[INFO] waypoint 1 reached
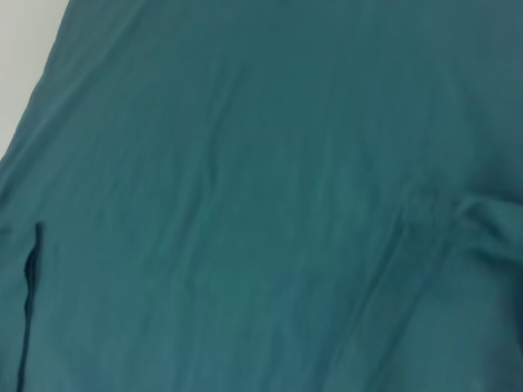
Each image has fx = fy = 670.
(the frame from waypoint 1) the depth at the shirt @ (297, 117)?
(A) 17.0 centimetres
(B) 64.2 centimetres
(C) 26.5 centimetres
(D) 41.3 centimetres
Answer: (D)
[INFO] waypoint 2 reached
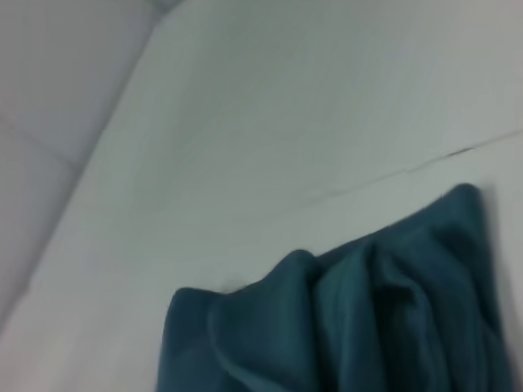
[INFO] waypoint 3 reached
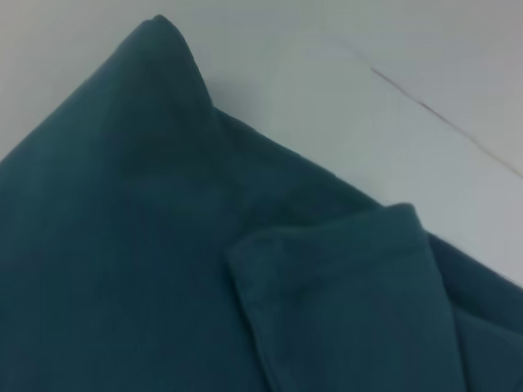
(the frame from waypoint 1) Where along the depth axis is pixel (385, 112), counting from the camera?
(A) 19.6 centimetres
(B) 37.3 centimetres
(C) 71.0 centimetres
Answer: (B)
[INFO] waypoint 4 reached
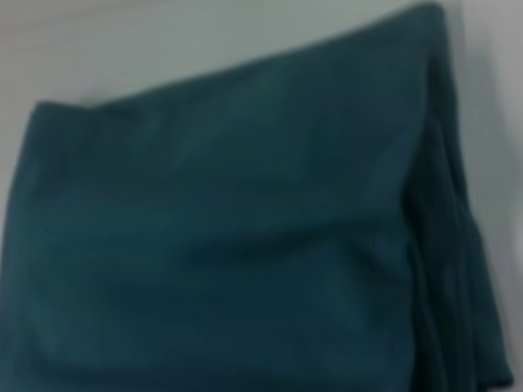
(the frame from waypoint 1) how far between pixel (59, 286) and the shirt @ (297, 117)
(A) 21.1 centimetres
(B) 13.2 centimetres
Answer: (A)
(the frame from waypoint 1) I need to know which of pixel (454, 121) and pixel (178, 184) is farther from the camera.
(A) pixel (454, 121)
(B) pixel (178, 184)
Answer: (B)
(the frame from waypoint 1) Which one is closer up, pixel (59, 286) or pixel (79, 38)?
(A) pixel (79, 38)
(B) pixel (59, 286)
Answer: (B)
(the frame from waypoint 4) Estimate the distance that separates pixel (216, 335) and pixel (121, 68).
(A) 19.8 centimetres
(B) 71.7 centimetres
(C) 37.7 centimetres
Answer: (A)
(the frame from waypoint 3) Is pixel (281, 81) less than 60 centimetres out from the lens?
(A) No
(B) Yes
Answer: (B)
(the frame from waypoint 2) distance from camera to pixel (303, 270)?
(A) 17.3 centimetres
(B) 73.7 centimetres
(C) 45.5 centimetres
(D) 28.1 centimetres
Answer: (C)
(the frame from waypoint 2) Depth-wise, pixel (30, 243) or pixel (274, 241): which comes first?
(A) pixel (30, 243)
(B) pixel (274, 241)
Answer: (B)
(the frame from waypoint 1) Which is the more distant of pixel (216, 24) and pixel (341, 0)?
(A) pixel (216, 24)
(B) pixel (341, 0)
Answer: (A)
